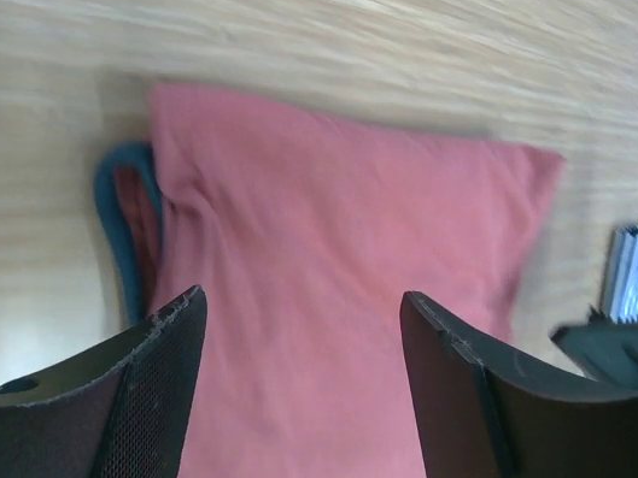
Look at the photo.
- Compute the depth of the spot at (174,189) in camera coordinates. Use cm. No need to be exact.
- 18 centimeters
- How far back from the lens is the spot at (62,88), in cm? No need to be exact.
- 17 centimeters
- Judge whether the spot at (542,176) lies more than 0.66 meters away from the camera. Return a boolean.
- false
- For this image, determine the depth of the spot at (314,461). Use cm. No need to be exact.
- 25 centimeters
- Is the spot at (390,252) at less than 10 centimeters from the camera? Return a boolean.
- false
